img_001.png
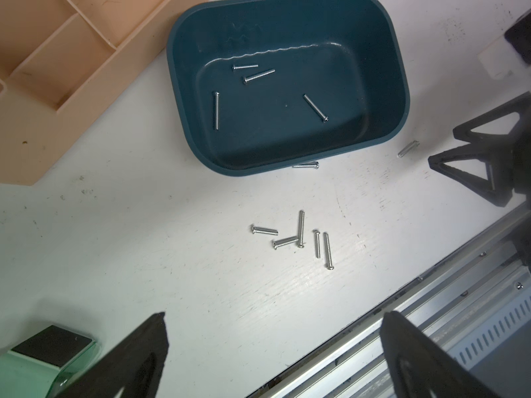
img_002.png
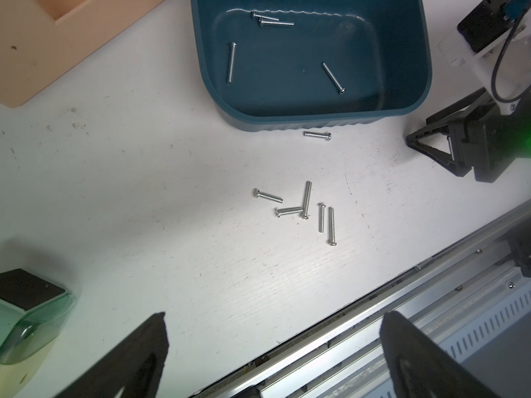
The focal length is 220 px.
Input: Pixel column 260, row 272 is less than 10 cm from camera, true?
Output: no
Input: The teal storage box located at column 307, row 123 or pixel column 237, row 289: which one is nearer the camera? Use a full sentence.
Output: Depth-wise, of the teal storage box located at column 307, row 123 and pixel column 237, row 289, the nearer is the teal storage box located at column 307, row 123.
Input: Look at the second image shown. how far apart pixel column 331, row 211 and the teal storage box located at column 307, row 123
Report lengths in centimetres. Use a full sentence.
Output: The direct distance between pixel column 331, row 211 and the teal storage box located at column 307, row 123 works out to 11.3 cm.
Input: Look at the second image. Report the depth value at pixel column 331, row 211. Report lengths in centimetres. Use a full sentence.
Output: Pixel column 331, row 211 sits 27.5 cm from the camera.
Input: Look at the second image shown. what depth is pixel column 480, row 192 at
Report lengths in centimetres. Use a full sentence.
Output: Pixel column 480, row 192 has a depth from the camera of 31.8 cm.
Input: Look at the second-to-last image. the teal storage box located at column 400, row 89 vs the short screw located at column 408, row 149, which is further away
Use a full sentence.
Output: Comparing the short screw located at column 408, row 149 and the teal storage box located at column 400, row 89, the more distant object is the short screw.
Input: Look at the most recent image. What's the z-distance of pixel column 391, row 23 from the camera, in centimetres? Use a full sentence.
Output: From where the picture was taken, pixel column 391, row 23 is about 27.2 cm away.
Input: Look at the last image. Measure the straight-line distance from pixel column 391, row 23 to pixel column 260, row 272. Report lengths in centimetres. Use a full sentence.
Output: As the crow flies, pixel column 391, row 23 to pixel column 260, row 272 is 33.3 cm.
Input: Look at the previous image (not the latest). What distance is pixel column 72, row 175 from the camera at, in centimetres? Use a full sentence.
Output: The distance from the camera to pixel column 72, row 175 is 26.3 cm.
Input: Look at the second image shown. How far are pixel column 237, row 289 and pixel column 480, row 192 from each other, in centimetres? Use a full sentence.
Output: As the crow flies, pixel column 237, row 289 to pixel column 480, row 192 is 37.6 cm.
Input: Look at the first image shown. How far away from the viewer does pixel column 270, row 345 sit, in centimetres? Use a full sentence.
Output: In camera coordinates, pixel column 270, row 345 has a depth of 27.8 cm.
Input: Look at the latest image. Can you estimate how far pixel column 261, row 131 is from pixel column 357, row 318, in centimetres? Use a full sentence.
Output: The actual distance between pixel column 357, row 318 and pixel column 261, row 131 is close to 24.9 cm.
